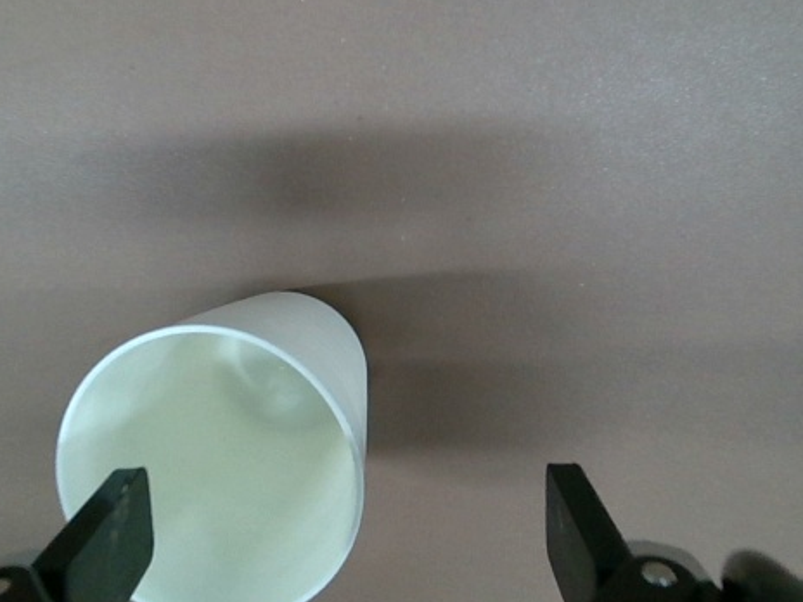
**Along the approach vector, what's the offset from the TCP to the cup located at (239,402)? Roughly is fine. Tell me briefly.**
I'd say 74 millimeters.

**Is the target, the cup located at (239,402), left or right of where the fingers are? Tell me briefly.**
Left, as far as I can tell.

